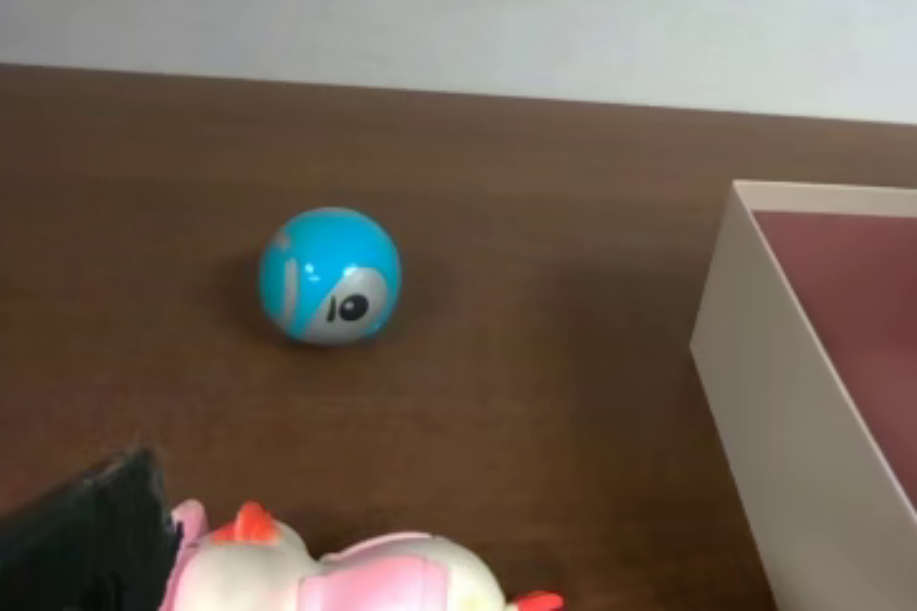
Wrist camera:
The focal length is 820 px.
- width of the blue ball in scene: 0.056 m
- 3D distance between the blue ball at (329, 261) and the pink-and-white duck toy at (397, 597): 0.154 m
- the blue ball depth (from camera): 0.332 m
